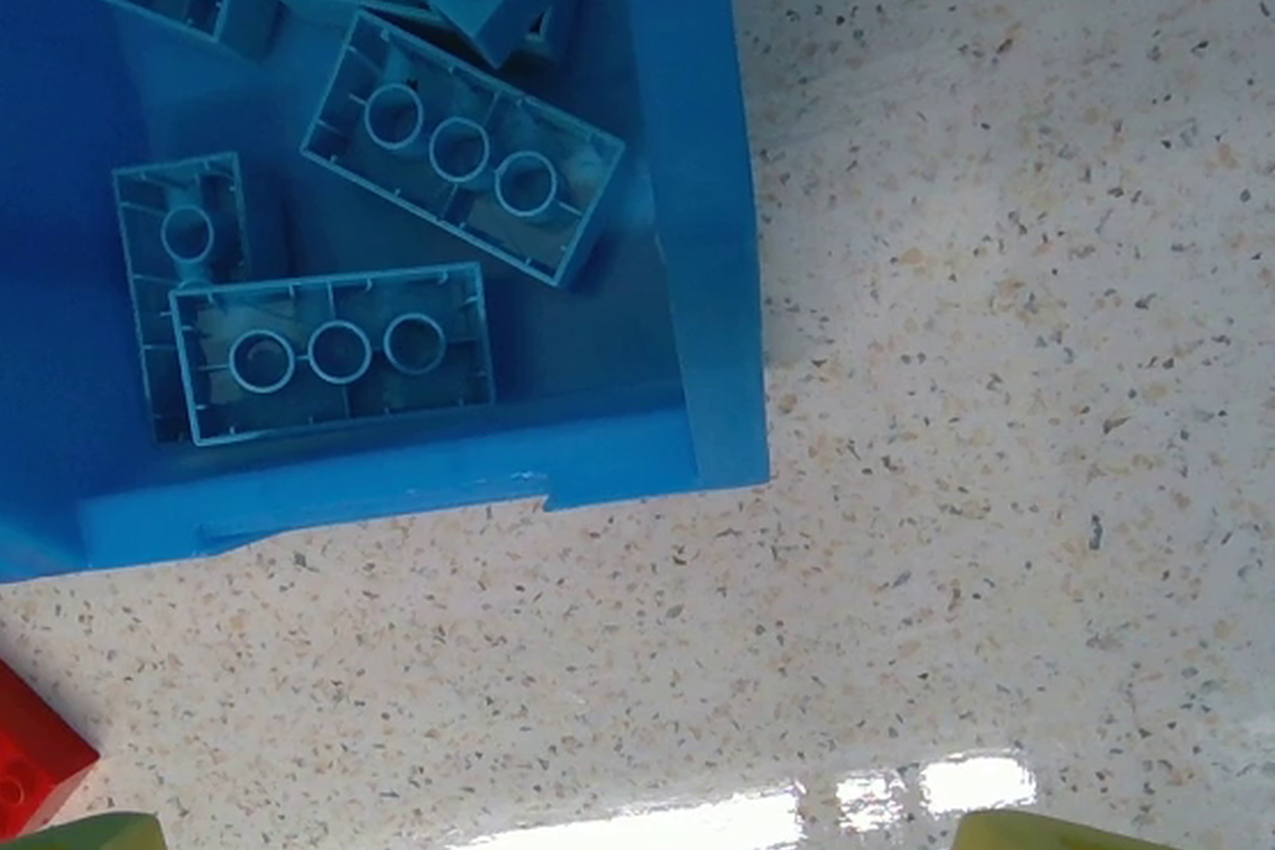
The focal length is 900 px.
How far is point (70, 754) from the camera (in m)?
0.256
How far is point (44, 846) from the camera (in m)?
0.081
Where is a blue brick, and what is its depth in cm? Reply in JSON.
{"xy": [439, 138], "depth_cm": 18.7}
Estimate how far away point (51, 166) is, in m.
0.190
